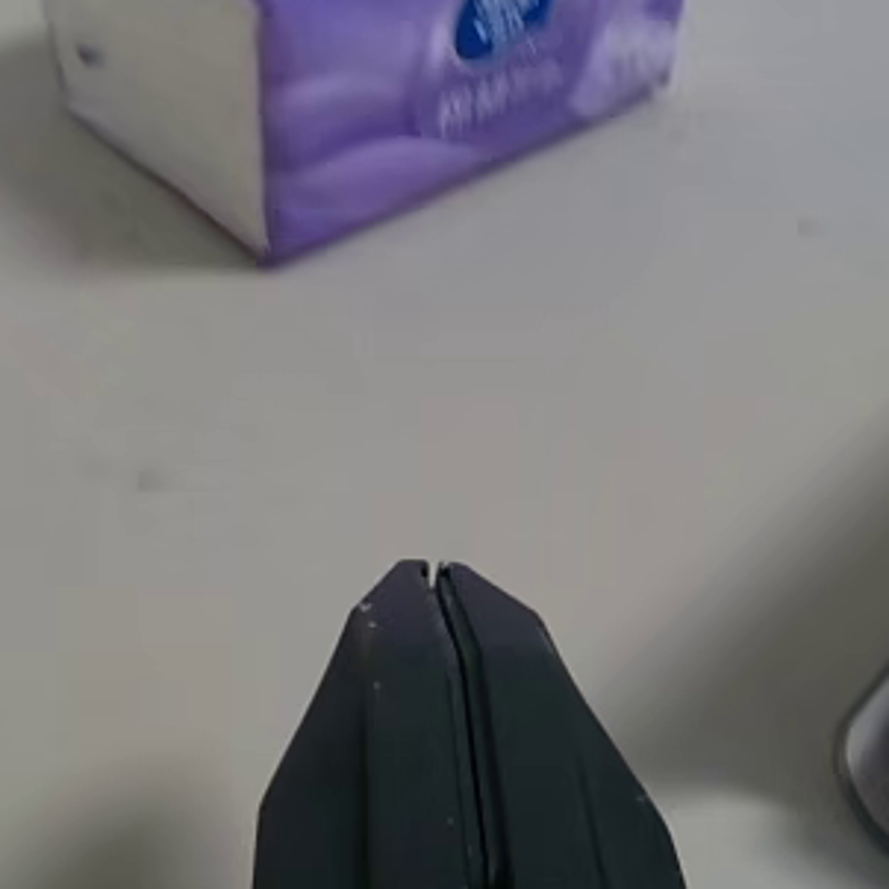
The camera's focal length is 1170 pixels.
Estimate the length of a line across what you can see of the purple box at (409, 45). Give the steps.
Real size ≈ 14.6 cm
Endpoints: (57, 45), (672, 45)
Size in the image = 672 - 57 = 615 px
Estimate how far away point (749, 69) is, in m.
0.30
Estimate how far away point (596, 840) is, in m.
0.09
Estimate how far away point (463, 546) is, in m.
0.20
